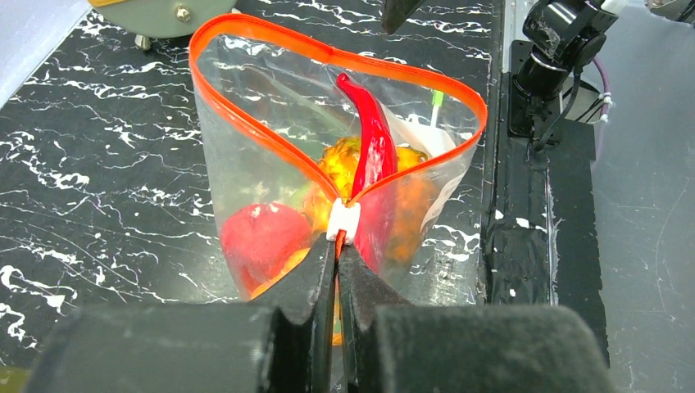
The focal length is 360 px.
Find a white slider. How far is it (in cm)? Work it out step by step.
Location: (343, 220)
Edges: (328, 218), (357, 225)
Size in pixels = √((357 − 328)² + (225 − 218)²) = 30 px
Real size ≈ 1.1 cm
Depth = focal length × real size / size in pixels = 360 × 1.1 / 30 = 13.2 cm
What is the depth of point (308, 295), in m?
0.084
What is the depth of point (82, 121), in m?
0.507
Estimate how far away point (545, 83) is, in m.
0.480
